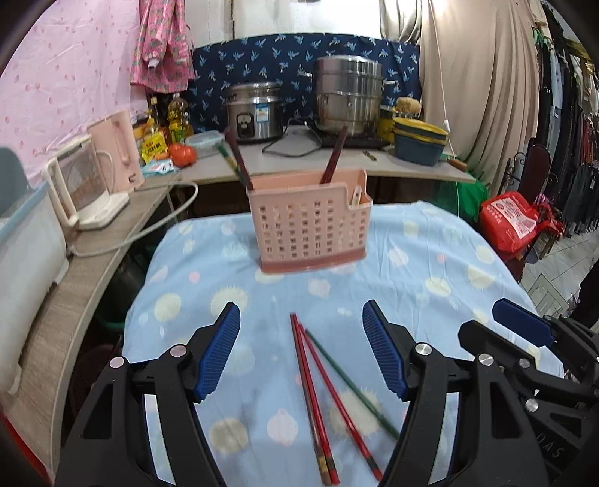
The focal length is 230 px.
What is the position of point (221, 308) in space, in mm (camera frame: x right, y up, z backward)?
(-117, -97, -319)

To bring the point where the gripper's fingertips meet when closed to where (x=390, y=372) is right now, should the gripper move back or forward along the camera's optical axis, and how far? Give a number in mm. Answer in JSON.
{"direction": "back", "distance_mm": 58}

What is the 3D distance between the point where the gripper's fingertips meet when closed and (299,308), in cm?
20.1

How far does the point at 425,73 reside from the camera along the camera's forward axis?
30.06 inches

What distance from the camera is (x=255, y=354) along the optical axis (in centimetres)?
26.5

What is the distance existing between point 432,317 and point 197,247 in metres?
0.423

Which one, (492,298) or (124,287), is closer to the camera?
(492,298)

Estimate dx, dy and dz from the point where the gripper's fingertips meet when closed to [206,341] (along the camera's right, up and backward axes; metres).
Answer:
(-0.037, -0.005, 0.049)

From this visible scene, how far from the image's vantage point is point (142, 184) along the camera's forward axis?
0.561 meters

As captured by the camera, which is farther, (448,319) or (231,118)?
(231,118)

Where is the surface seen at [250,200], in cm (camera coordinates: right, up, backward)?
(-6.7, 5.8, -30.5)

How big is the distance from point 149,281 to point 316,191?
1.089 ft

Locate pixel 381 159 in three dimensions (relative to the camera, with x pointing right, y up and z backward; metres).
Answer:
(0.293, 0.303, -0.758)

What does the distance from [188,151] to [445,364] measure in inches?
33.55

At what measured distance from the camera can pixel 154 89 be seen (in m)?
0.744

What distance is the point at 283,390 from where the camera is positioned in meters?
0.230

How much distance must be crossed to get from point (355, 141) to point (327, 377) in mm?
797

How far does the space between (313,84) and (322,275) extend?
77.1cm

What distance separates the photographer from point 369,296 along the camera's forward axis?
0.331 m

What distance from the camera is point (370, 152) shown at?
31.98 inches

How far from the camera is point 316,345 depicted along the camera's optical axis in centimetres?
27.5

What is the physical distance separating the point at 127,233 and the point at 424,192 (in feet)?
3.331

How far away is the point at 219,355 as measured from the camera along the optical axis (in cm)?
8.3

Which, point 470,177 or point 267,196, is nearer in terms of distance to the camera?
point 267,196

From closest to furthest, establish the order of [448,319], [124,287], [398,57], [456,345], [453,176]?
[456,345] < [448,319] < [124,287] < [453,176] < [398,57]

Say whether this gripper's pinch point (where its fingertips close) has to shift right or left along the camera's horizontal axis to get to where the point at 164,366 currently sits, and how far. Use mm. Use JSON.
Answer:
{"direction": "left", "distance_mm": 48}

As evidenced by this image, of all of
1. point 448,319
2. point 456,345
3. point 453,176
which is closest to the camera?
point 456,345
